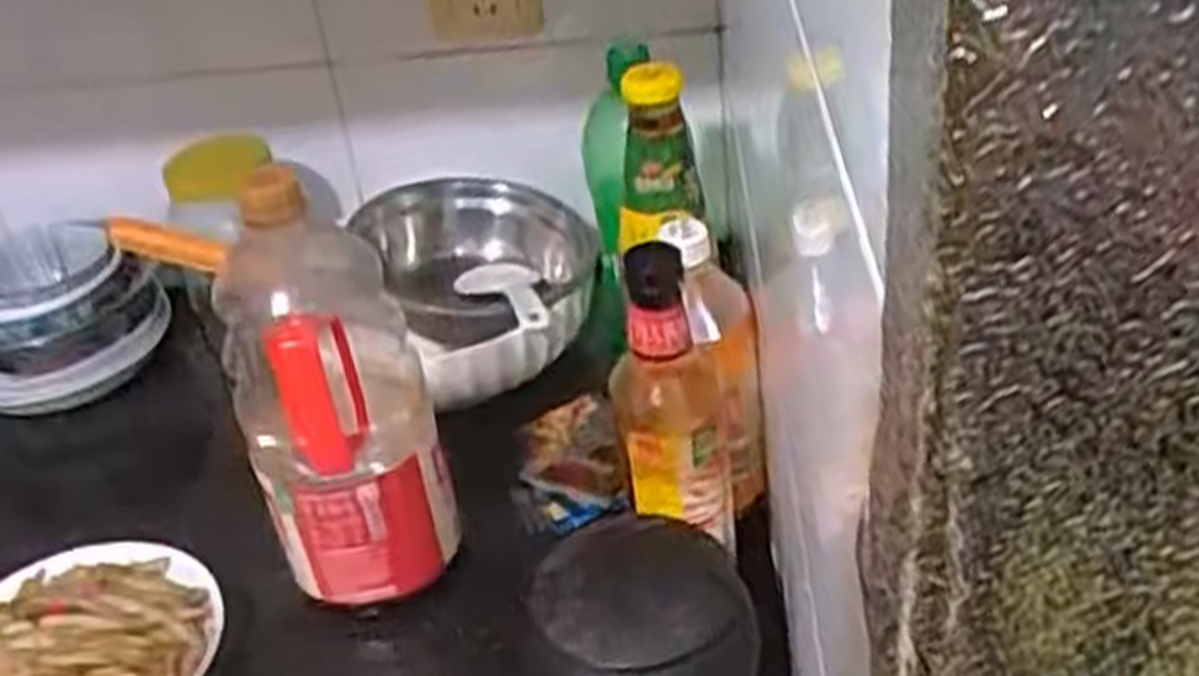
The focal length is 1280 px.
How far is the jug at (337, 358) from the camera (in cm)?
79.1
